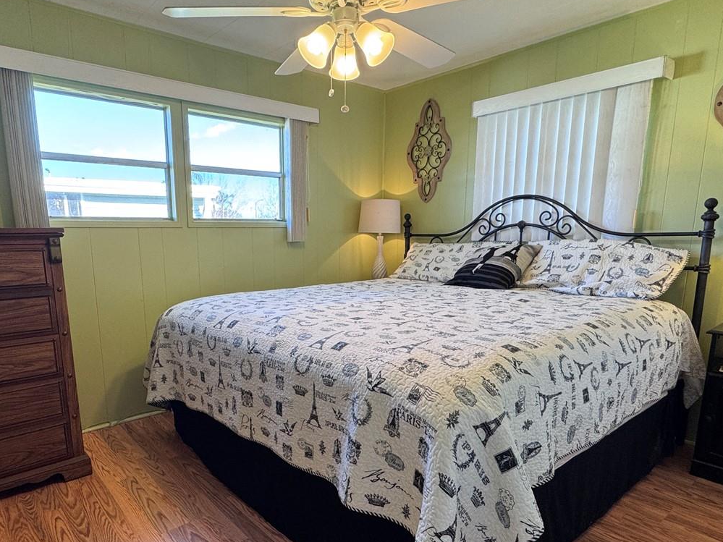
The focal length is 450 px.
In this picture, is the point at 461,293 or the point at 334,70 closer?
the point at 334,70

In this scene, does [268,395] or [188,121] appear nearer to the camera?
[268,395]

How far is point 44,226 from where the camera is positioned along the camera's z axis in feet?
7.50

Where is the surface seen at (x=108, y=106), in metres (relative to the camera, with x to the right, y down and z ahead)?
(-1.52, -0.96, 2.70)

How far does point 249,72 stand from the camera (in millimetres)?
3221

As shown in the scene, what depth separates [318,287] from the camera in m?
2.89

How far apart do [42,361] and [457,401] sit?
185 centimetres

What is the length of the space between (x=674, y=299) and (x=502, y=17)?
1865mm

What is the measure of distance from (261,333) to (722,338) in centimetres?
231

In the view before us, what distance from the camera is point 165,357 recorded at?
224cm

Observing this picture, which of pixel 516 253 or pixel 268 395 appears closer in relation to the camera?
pixel 268 395

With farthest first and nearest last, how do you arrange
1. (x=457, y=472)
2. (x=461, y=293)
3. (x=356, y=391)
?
(x=461, y=293)
(x=356, y=391)
(x=457, y=472)

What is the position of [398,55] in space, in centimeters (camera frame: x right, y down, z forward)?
(23, -147, 338)

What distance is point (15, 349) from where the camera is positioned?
1.82m

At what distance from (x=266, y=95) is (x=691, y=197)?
2673 millimetres

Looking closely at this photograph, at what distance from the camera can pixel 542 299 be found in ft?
7.77

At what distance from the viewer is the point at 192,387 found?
2.06 meters

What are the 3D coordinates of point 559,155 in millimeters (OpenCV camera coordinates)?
(1234, -710, 3128)

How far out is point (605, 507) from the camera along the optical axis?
1.91 m

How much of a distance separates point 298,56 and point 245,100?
985 millimetres

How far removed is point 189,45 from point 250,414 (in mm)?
2424

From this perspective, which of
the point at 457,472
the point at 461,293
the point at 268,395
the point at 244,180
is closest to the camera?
the point at 457,472

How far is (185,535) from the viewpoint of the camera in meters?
1.63
